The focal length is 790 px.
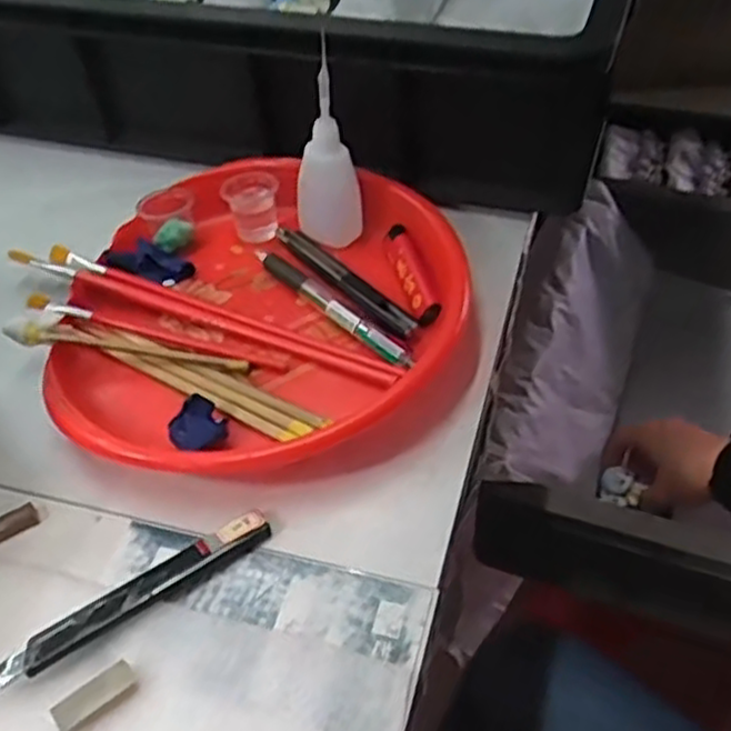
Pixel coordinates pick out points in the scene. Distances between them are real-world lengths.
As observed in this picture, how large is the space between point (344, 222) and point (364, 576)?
243mm

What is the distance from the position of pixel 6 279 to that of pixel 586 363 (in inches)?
18.65

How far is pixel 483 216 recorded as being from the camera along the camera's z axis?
540 mm

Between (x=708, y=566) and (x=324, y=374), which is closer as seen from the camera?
(x=324, y=374)

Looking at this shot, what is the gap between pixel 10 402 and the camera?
468mm

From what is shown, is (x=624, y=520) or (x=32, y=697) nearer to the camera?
(x=32, y=697)

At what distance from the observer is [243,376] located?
452mm

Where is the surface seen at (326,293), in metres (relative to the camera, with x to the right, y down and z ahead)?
(-0.024, -0.044, 0.484)

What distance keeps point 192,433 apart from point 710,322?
610mm

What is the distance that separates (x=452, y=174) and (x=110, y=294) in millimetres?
240

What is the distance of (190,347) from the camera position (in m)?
0.47

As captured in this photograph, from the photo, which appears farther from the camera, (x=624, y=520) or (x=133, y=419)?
(x=624, y=520)

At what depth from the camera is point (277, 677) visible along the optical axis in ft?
1.11

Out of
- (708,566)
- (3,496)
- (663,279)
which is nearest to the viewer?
(3,496)

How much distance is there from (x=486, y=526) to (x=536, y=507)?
56 mm

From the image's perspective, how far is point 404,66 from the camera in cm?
48.2

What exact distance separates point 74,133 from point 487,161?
32.8 centimetres

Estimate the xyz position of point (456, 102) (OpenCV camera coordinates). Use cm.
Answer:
(5.5, -16.0, 48.4)

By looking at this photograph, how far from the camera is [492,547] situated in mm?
619

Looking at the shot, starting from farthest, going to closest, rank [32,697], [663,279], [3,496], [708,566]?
[663,279], [708,566], [3,496], [32,697]

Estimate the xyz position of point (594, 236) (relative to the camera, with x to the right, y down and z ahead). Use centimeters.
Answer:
(22.0, -12.4, 76.0)

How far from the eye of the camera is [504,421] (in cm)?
60.0

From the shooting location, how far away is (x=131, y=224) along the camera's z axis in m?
0.53
